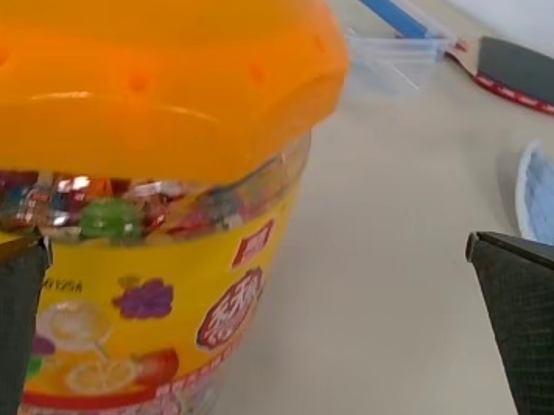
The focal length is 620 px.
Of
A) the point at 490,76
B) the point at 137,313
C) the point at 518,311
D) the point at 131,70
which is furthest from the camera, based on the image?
the point at 490,76

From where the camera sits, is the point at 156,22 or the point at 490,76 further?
the point at 490,76

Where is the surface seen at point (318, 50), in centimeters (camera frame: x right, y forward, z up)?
(1.1, 16.4, 4.2)

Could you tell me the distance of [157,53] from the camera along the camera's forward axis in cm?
13.0

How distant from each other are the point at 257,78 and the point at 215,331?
93mm

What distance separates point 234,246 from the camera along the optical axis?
0.173m

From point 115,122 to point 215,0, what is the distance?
40mm

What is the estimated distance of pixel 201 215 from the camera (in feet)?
0.517

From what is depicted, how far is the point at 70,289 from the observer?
0.158m

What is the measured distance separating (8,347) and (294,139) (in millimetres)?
97

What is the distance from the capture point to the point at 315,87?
0.527 feet

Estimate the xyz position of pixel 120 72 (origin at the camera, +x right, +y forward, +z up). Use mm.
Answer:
(-33, 126, 28)

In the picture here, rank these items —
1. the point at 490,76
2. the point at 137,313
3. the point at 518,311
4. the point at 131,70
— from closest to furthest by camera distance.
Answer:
1. the point at 518,311
2. the point at 131,70
3. the point at 137,313
4. the point at 490,76

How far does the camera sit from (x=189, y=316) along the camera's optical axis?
183 millimetres

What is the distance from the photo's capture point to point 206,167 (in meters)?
0.140

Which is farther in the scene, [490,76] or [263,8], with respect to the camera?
[490,76]

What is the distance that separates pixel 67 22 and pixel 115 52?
12mm

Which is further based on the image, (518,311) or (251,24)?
(251,24)

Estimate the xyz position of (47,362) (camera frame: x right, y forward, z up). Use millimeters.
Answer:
(-69, 179, -46)

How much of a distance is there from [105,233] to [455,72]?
571 mm

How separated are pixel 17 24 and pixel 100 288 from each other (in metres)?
0.070

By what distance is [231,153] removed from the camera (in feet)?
0.459

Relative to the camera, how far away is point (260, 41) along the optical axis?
0.147 metres
